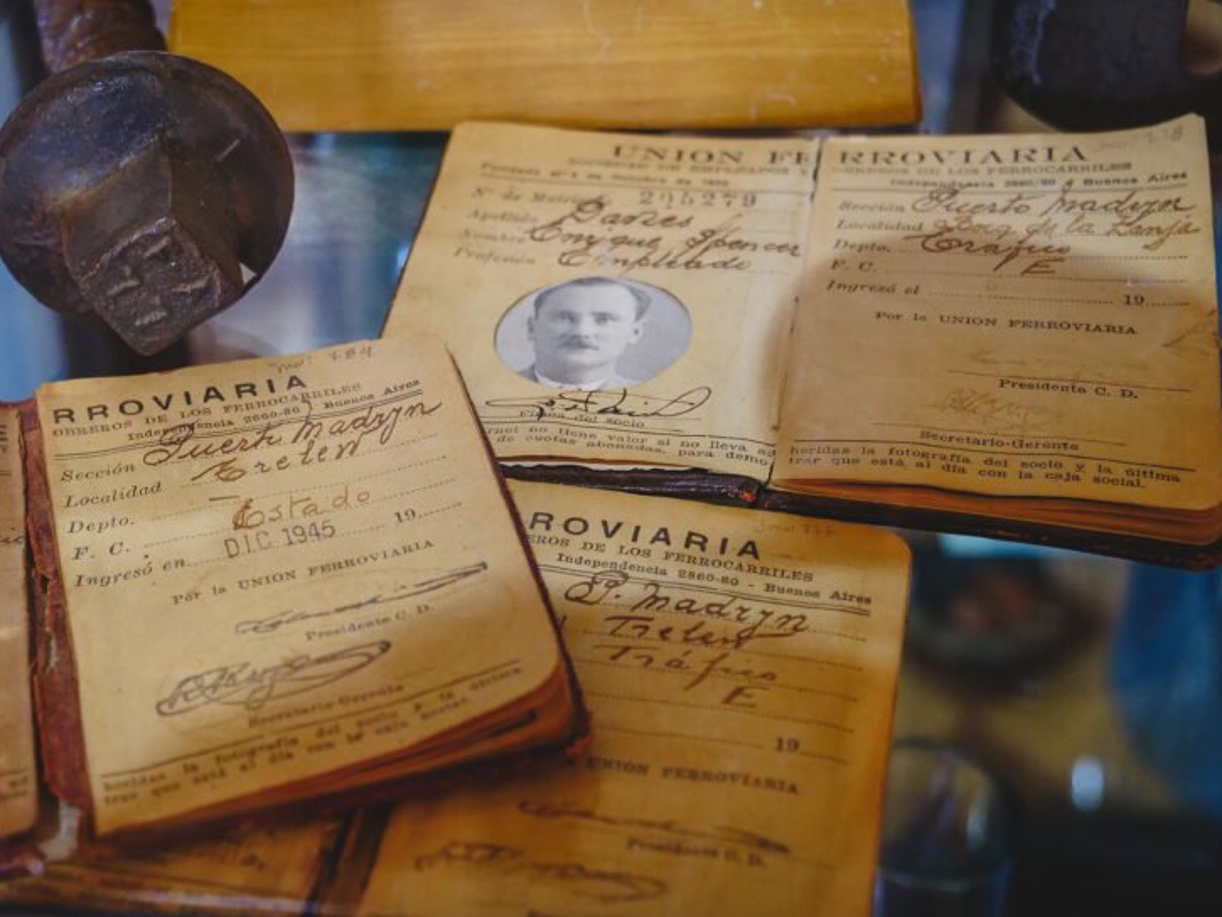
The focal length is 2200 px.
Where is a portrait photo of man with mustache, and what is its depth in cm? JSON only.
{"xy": [594, 334], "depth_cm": 40.1}
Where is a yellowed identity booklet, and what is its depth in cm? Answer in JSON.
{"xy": [848, 326], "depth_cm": 39.4}
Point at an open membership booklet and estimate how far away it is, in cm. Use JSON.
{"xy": [656, 779], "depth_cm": 31.9}
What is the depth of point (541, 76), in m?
0.466
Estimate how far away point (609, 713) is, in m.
0.328
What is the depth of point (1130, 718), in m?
0.344
